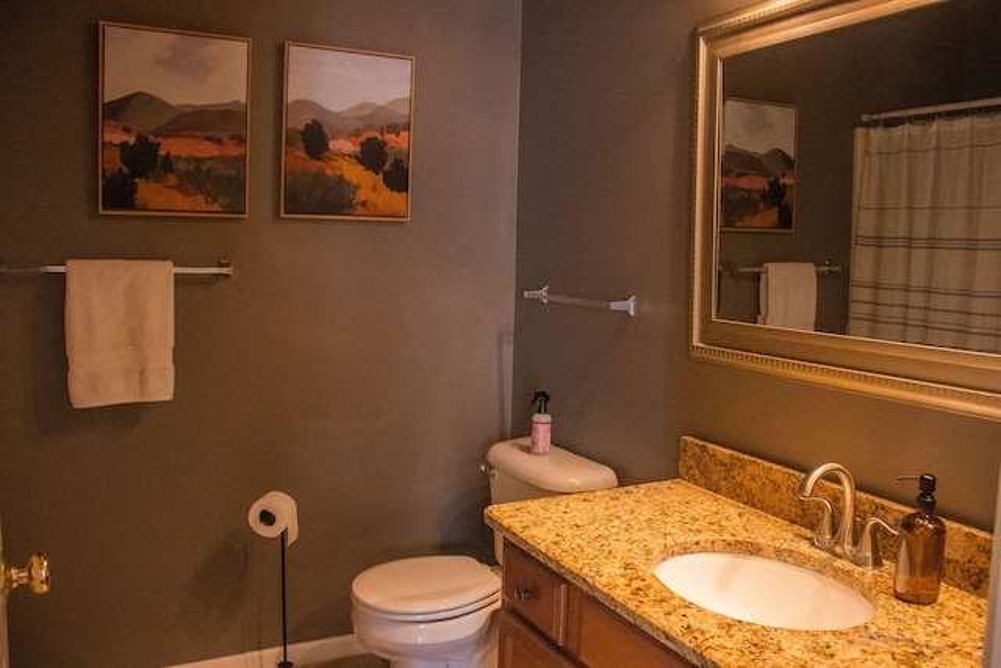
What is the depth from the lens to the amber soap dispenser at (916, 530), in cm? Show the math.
Opposite edges: (927, 473), (919, 605)
Real size parallel to the image plane ≈ 21.6 cm
Size in the image = √((927 - 919)² + (605 - 473)²) = 132 px
Focal length ≈ 880 px
Depth = focal length · real size / size in the image = 880 · 21.6 / 132 = 144.0 cm
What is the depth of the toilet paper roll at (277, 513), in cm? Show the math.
Opposite edges: (286, 493), (287, 546)
Real size parallel to the image plane ≈ 15.2 cm
Size in the image = √((287 - 286)² + (546 - 493)²) = 53 px
Depth = focal length · real size / size in the image = 880 · 15.2 / 53 = 252.4 cm
